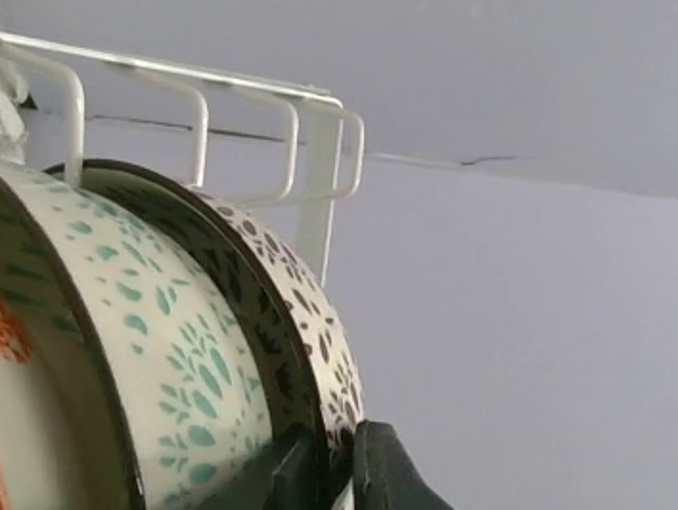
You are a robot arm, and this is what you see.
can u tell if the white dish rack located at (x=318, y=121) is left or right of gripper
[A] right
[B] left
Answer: B
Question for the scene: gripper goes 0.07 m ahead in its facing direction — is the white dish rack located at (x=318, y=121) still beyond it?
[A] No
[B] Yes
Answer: B
